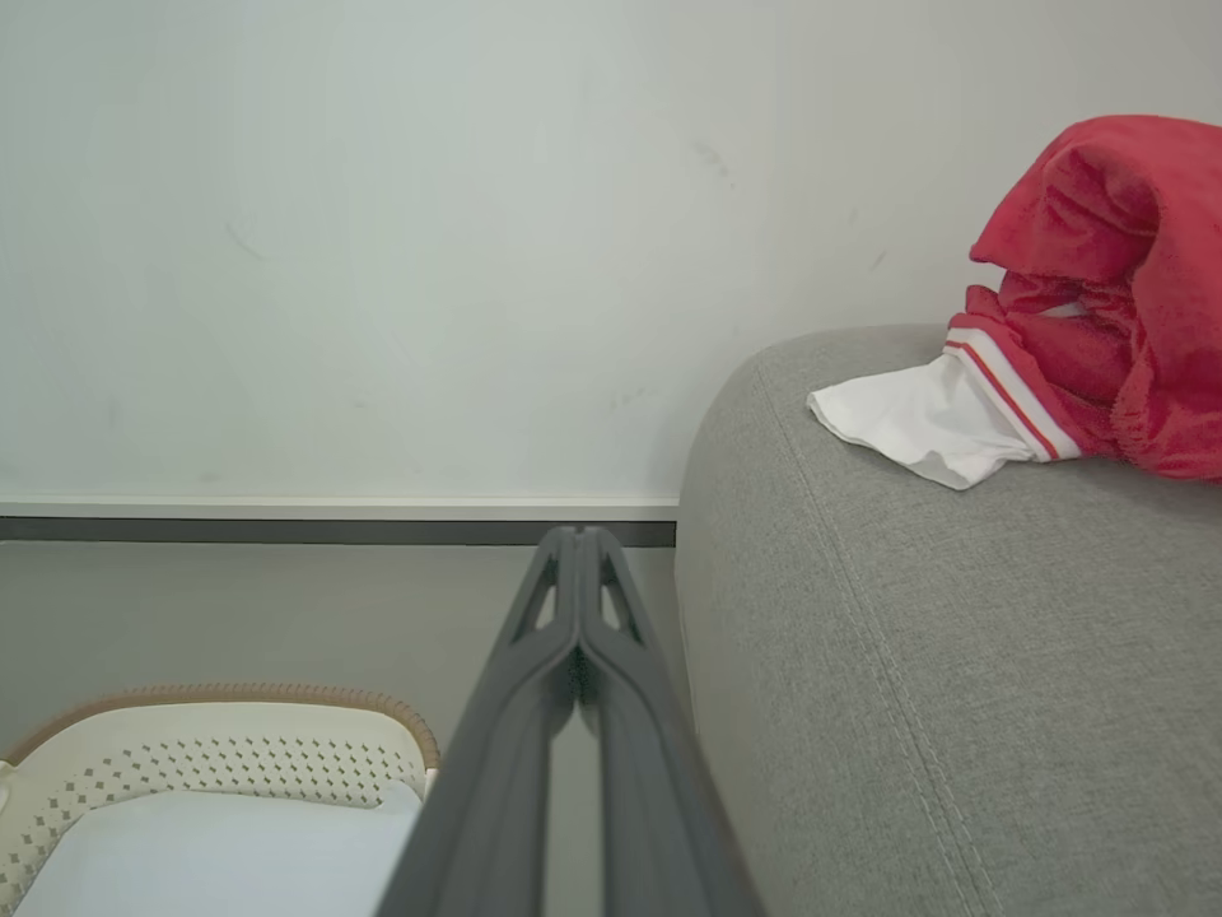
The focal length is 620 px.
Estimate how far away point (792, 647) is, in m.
0.294
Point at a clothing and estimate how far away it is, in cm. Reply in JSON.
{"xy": [1161, 294], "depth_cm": 24.8}
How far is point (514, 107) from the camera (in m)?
0.501
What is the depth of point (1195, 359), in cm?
24.5
